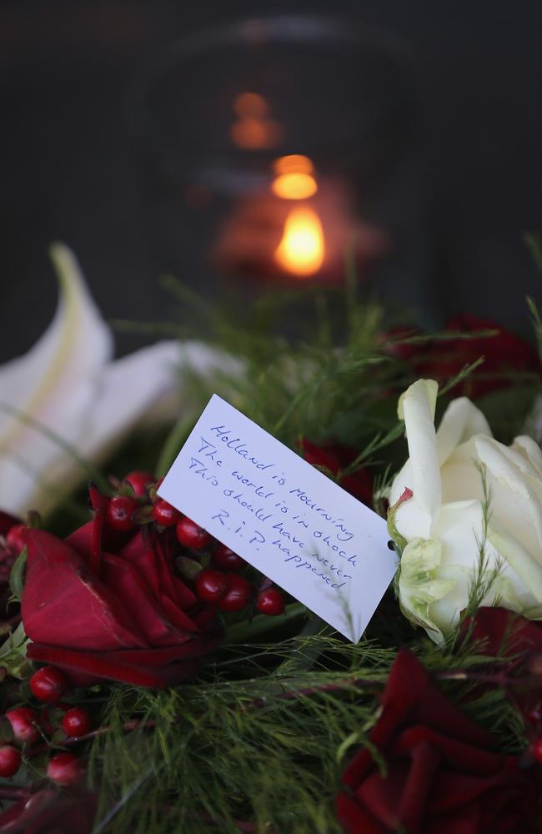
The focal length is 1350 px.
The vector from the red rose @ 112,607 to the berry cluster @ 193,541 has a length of 40 millimeters.
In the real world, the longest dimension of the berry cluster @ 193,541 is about 71 millimeters.
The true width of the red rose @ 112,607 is 65 millimeters.
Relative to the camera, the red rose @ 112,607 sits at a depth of 439 millimeters.
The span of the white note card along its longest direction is 87 millimeters.
